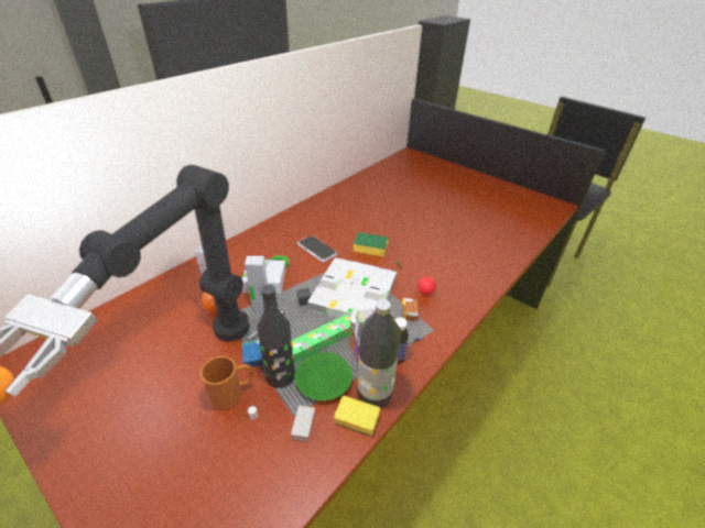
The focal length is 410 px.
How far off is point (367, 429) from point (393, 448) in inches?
28.32

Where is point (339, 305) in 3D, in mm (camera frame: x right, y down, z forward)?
(-37, 121, 1218)

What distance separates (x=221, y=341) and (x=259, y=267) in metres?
0.233

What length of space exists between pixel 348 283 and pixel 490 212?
2.509ft

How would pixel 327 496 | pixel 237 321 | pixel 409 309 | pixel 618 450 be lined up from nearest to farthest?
pixel 327 496
pixel 237 321
pixel 409 309
pixel 618 450

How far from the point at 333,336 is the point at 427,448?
29.26 inches

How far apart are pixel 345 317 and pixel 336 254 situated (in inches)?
13.40

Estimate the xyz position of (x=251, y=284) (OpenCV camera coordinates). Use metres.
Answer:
(-0.283, 0.057, 1.164)

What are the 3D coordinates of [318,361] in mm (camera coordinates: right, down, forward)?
(-88, 256, 1090)

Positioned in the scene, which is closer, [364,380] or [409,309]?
[364,380]

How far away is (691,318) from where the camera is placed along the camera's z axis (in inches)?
83.79

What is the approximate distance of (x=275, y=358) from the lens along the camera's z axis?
37.83 inches

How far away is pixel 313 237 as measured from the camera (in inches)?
60.39

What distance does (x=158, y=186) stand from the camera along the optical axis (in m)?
1.228

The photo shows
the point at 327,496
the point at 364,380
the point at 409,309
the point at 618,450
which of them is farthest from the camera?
the point at 618,450

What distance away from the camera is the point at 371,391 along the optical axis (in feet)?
3.123

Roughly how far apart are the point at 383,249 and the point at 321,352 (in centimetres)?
48.6

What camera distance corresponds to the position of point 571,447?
1.579 m

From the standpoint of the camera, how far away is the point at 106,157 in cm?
108.4

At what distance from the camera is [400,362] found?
1099 millimetres

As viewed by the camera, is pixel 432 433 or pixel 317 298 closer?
pixel 317 298

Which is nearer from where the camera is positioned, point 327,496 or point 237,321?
point 327,496

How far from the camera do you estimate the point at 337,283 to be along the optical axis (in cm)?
129.3
